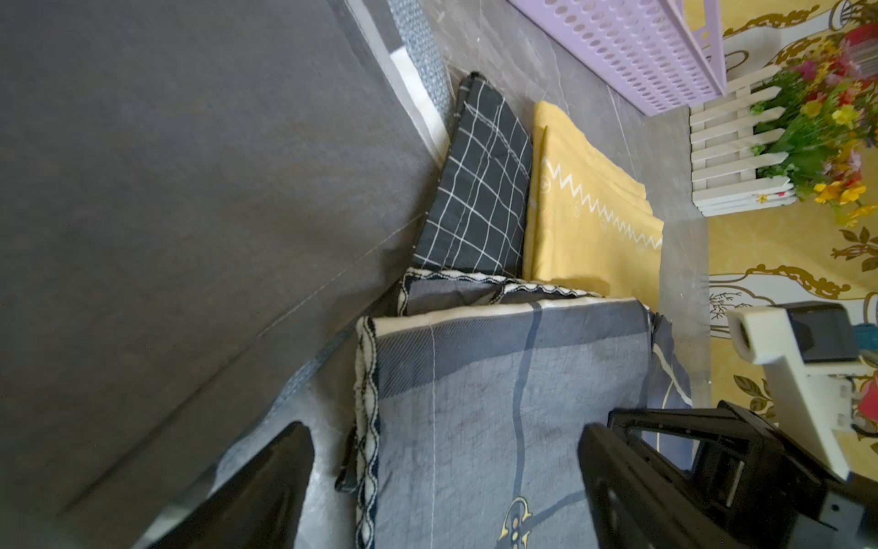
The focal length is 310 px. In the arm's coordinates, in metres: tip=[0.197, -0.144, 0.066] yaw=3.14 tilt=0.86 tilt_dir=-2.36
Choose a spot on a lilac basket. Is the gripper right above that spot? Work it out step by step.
Lilac basket: at (632, 40)
Spot straight below the gripper: (390, 410)
Offset right in the picture ≈ 0.238 m
Offset up in the picture ≈ 0.257 m
Picture right, in the arm's axes = (cos(yaw), sin(yaw)) = (cos(3.14), sin(3.14)) = (-1.000, 0.002)
Picture up, in the arm's axes = (-sin(yaw), cos(yaw)) = (-0.002, -1.000)
Move = offset right * picture right + offset up * picture up = 0.238 * (-1.000, 0.002) + 0.257 * (-0.002, -1.000) = (-0.239, -0.257) m
Goal = tip + move = (0.197, -0.144) + (-0.239, -0.257) = (-0.042, -0.401) m
Distance to move = sqrt((-0.239)^2 + (-0.257)^2) = 0.351 m
Lined up (within 0.02 m)? 0.351 >= 0.02, so no
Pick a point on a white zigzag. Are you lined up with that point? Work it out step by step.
White zigzag: at (608, 214)
Spot straight below the gripper: (390, 410)
Offset right in the picture ≈ 0.223 m
Offset up in the picture ≈ 0.109 m
Picture right, in the arm's axes = (cos(yaw), sin(yaw)) = (cos(3.14), sin(3.14)) = (-1.000, 0.002)
Picture up, in the arm's axes = (-sin(yaw), cos(yaw)) = (-0.002, -1.000)
Move = offset right * picture right + offset up * picture up = 0.223 * (-1.000, 0.002) + 0.109 * (-0.002, -1.000) = (-0.223, -0.109) m
Goal = tip + move = (0.197, -0.144) + (-0.223, -0.109) = (-0.026, -0.253) m
Distance to move = sqrt((-0.223)^2 + (-0.109)^2) = 0.248 m
Lined up (within 0.02 m)? 0.248 >= 0.02, so no
